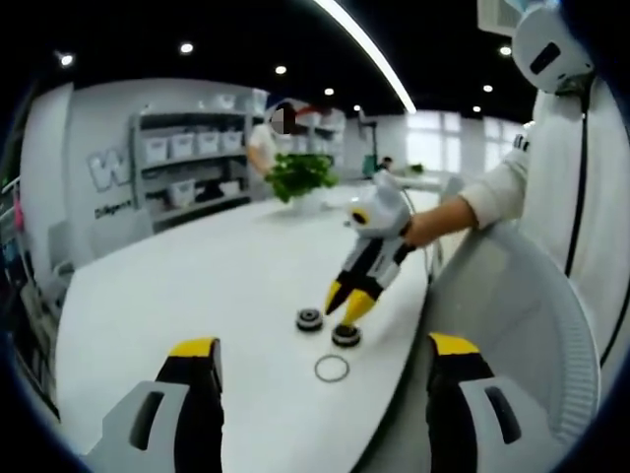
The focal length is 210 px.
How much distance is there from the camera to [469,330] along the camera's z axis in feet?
0.704

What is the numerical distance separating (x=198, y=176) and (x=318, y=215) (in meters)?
2.330

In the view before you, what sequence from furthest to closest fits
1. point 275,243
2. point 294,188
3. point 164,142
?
1. point 164,142
2. point 294,188
3. point 275,243

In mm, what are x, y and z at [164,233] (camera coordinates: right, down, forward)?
(-812, -49, 882)

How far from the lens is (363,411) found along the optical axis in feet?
0.566

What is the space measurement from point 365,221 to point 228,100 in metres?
2.702

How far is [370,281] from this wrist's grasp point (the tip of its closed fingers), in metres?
0.149

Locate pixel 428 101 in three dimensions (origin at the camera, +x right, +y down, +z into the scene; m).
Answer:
(2.627, -3.400, 3.686)

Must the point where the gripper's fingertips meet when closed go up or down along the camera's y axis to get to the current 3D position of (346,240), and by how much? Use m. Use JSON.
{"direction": "up", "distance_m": 0.063}

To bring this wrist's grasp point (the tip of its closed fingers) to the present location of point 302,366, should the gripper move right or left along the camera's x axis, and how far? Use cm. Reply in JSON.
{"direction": "left", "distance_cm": 2.6}

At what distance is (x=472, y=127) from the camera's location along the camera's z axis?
3.370 meters

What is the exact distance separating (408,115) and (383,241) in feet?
17.576

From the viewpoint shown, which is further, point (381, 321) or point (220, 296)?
point (220, 296)

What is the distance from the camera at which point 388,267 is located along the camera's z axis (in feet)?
0.802

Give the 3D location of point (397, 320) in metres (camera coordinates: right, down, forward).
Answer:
(0.128, 0.129, 0.312)

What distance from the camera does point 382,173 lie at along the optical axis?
0.250 metres

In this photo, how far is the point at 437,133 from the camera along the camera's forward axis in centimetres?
389.2

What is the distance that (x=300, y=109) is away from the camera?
359.8 cm

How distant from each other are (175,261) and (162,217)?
1.675 meters

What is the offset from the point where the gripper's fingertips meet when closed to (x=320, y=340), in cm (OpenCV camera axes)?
(-0.2, 8.6, 17.0)

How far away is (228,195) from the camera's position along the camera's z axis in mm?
2453

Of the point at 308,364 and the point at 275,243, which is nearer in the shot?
the point at 308,364

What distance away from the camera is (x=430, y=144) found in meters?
4.066

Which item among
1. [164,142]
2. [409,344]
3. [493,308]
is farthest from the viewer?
[164,142]

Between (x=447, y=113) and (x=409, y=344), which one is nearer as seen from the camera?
(x=409, y=344)

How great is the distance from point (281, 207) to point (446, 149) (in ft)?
15.109

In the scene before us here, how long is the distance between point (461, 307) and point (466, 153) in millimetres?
5115
